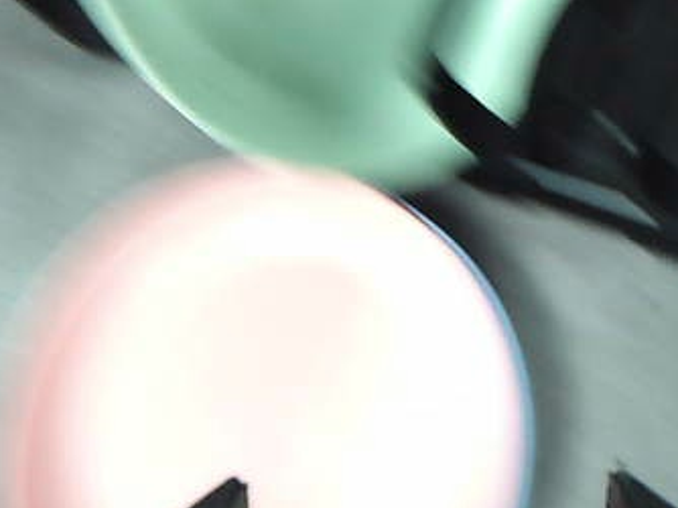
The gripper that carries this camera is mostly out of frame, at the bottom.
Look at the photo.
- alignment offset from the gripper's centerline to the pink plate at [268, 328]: left: 2.5 in, down: 3.2 in
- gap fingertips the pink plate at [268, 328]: 10.3 in
